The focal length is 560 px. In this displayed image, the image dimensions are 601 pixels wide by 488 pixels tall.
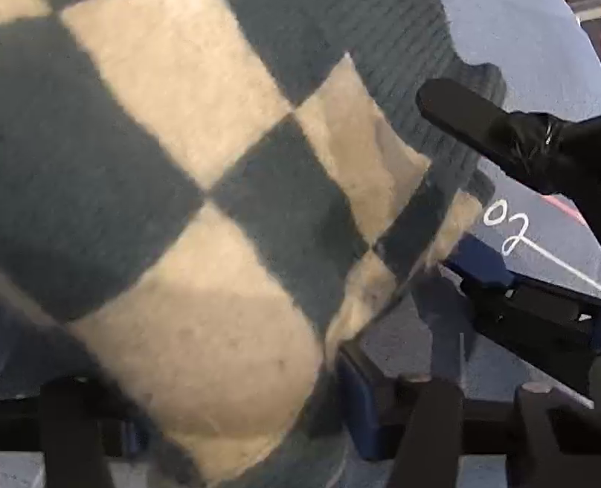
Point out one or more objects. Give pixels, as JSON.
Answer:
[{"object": "checkered knit garment", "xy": [65, 100]}]

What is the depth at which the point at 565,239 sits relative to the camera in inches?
10.84

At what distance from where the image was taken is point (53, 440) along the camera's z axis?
2.95 inches

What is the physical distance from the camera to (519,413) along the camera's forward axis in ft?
0.294

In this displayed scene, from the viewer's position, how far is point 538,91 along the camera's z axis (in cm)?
27.5

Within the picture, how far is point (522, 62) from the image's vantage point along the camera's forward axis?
0.266 meters

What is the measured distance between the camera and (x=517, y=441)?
85 millimetres

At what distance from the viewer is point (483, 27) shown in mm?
242
